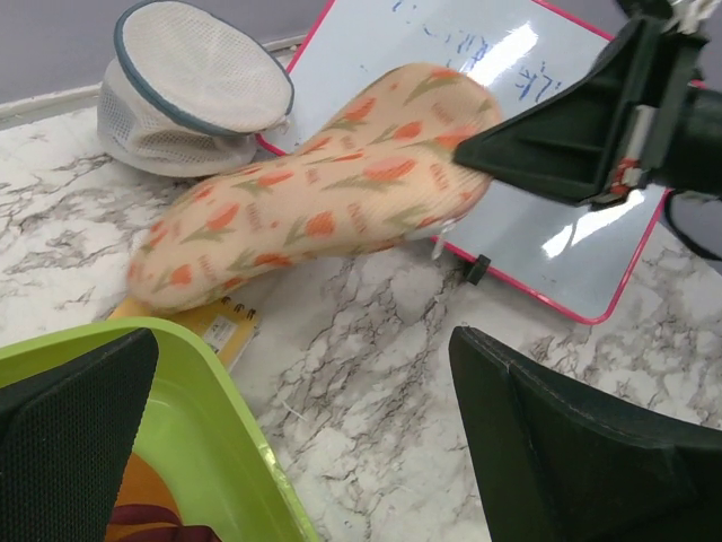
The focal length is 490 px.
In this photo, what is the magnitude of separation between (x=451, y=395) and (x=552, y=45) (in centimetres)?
39.3

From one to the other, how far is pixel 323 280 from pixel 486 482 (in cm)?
36.7

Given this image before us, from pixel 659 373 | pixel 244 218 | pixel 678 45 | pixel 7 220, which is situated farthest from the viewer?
pixel 659 373

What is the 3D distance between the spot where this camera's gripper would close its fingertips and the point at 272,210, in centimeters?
18.0

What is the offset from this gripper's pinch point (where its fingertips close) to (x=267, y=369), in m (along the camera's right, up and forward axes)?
(-0.062, -0.064, 0.266)

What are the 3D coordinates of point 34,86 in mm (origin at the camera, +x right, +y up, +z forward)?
(-352, 199, 501)

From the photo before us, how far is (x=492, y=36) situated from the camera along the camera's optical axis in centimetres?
54.5

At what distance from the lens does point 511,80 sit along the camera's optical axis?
1.771 ft

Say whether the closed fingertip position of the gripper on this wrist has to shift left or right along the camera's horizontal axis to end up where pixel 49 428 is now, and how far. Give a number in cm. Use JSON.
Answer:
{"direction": "left", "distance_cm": 4.0}

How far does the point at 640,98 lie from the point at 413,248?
28.3 cm

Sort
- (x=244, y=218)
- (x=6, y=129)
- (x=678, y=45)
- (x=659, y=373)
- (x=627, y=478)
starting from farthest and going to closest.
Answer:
(x=659, y=373) → (x=6, y=129) → (x=244, y=218) → (x=678, y=45) → (x=627, y=478)

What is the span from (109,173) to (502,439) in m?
0.482

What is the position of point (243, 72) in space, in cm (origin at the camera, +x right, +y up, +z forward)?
(-10.9, 18.2, 44.4)

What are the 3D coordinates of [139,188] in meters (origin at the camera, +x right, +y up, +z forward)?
(-0.223, 0.084, 0.477)

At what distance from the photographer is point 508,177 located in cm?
29.5

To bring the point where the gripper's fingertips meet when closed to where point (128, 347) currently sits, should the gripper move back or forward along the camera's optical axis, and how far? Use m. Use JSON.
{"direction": "back", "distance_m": 0.025}

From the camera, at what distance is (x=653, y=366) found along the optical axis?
54.2cm

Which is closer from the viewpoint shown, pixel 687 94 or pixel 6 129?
pixel 687 94

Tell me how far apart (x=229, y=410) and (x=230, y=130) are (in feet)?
0.750

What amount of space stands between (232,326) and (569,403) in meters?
0.355

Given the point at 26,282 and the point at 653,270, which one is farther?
the point at 653,270

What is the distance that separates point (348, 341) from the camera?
0.451 m

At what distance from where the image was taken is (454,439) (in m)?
0.429

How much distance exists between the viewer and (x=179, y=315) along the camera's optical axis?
0.404 meters

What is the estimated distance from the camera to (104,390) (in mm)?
109

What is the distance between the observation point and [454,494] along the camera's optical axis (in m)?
0.403

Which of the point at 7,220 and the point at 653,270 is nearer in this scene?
the point at 7,220
